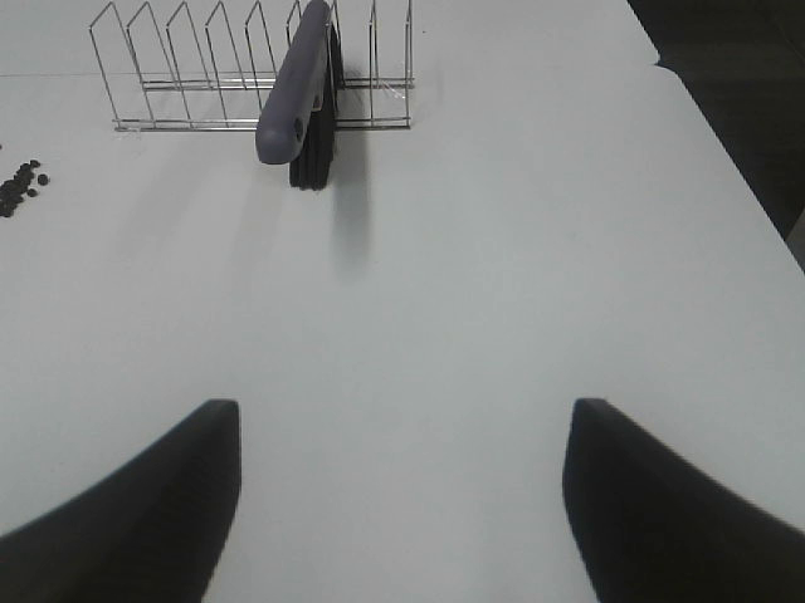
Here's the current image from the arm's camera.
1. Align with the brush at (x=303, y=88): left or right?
left
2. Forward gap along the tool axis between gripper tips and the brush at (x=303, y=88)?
approximately 37.2 cm
